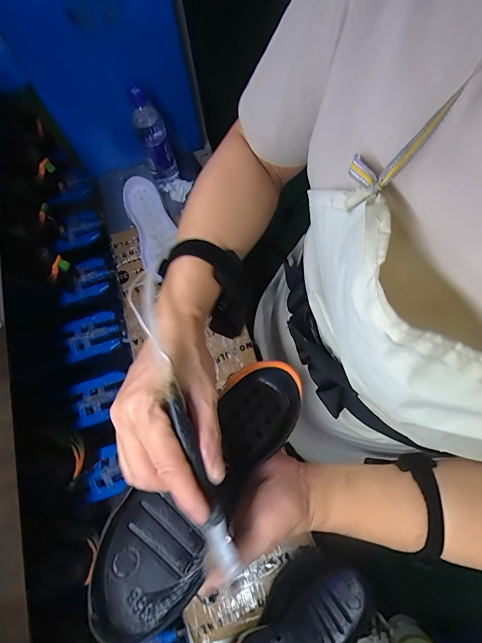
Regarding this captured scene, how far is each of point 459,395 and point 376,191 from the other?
12.4 centimetres

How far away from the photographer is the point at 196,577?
277mm

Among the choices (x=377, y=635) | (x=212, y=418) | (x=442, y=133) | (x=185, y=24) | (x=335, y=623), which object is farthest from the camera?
(x=185, y=24)

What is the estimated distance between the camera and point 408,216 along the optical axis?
20.7 centimetres

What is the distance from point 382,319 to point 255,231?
225mm

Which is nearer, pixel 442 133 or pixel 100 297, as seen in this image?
pixel 442 133

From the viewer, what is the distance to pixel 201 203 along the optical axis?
1.134 feet

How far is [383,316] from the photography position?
0.189m

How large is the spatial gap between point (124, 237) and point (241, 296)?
23.05 inches

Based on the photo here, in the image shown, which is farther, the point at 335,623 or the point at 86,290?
the point at 86,290

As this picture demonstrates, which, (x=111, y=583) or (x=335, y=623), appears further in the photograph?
(x=335, y=623)

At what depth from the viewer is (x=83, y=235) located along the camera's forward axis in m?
0.944

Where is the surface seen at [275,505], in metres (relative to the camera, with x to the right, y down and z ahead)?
(0.030, 0.160, 0.312)

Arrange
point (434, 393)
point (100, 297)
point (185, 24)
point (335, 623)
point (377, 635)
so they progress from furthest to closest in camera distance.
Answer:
1. point (100, 297)
2. point (185, 24)
3. point (377, 635)
4. point (335, 623)
5. point (434, 393)

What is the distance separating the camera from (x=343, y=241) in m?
0.247

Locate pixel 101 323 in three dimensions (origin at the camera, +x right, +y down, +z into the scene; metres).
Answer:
(-0.317, 0.004, 0.811)

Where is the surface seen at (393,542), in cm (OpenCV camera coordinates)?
(13.5, 19.5, 31.5)

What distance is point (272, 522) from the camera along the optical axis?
303 mm

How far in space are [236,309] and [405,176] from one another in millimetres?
208

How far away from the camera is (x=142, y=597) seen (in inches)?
10.61

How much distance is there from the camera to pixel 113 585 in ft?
0.897

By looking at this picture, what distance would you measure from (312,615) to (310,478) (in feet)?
1.150

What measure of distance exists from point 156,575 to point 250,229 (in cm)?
32.3
